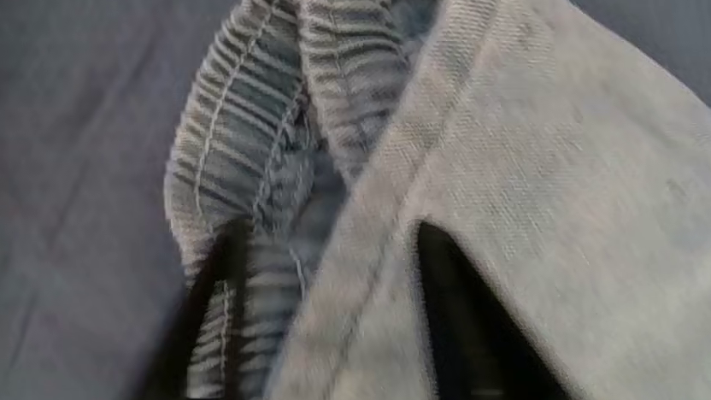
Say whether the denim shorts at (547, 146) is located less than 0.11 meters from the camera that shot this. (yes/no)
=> no
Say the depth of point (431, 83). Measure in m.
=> It's about 0.162 meters away.
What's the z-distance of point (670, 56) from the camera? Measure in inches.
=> Maybe 10.5 inches.
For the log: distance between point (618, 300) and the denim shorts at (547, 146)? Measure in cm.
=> 6.4 centimeters or so.
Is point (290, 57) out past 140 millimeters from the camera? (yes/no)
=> yes
